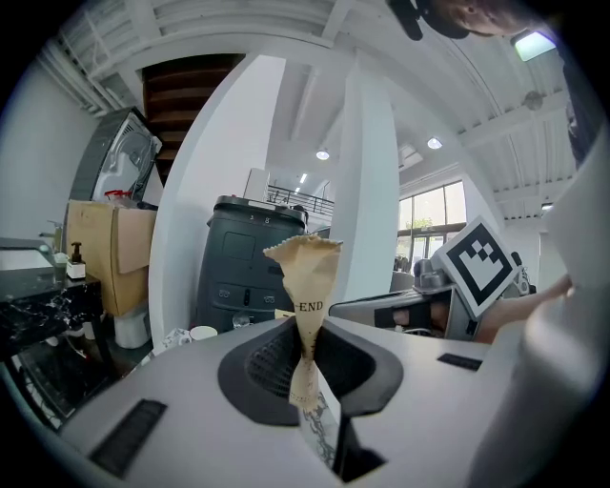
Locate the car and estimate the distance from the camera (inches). I don't see the car anywhere in the frame.
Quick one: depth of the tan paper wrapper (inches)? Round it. Estimated at 3 inches.
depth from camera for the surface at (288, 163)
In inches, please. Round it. Maybe 220 inches.
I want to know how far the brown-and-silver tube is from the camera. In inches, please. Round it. No brown-and-silver tube in view, so I can't say.
